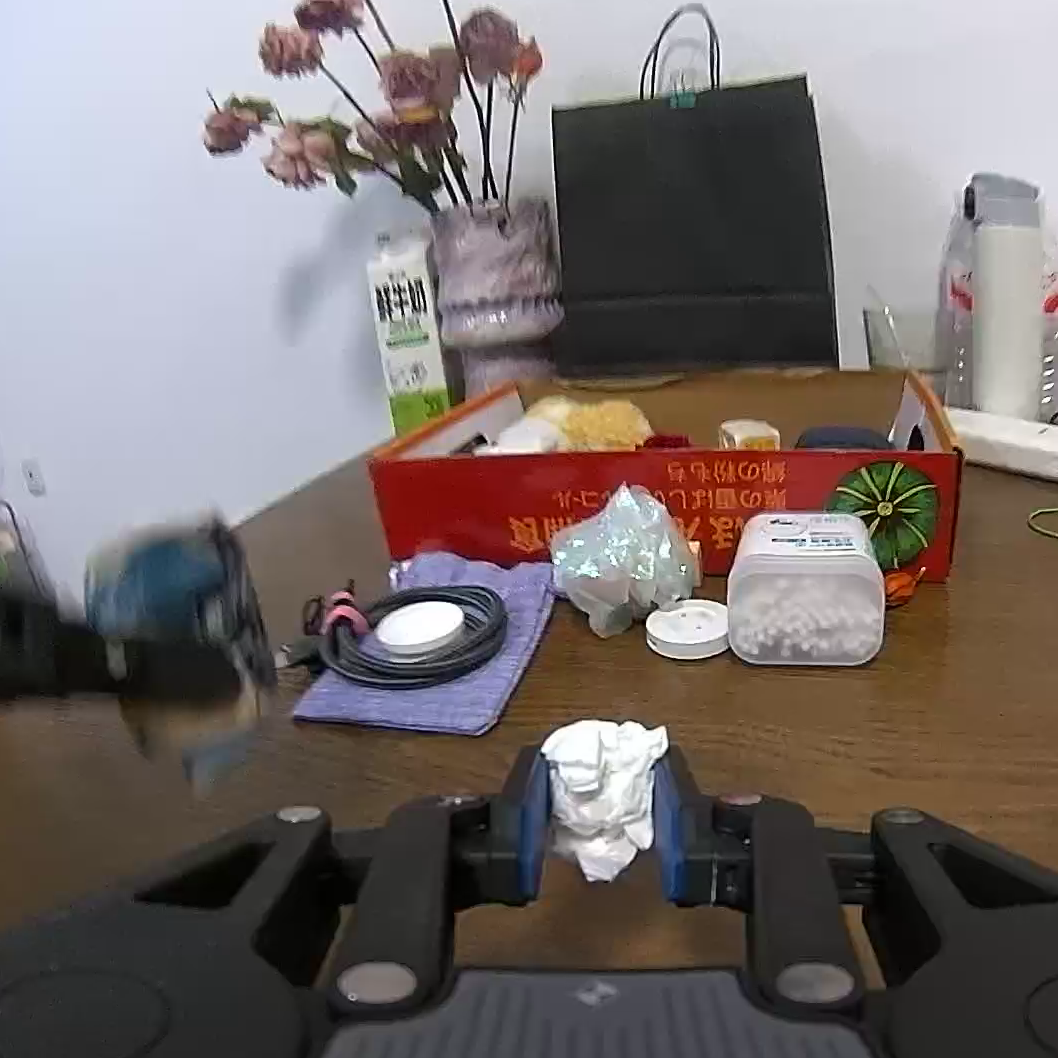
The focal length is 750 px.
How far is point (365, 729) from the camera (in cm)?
30.0
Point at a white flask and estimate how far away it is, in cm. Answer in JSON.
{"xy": [1006, 288], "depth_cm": 49.6}
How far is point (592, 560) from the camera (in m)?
0.333
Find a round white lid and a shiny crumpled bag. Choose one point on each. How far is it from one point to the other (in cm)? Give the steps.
Round white lid: at (689, 630), depth ≈ 32.4 cm
Shiny crumpled bag: at (624, 563), depth ≈ 33.1 cm
Gap across the image ≈ 4.1 cm
Depth gap = 33.1 - 32.4 = 0.7 cm
Distance = sqrt(gap across the image^2 + depth gap^2) = sqrt(4.1^2 + 0.7^2) = 4.2 cm
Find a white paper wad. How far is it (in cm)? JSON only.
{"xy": [604, 793], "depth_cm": 12.5}
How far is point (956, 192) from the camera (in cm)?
58.1
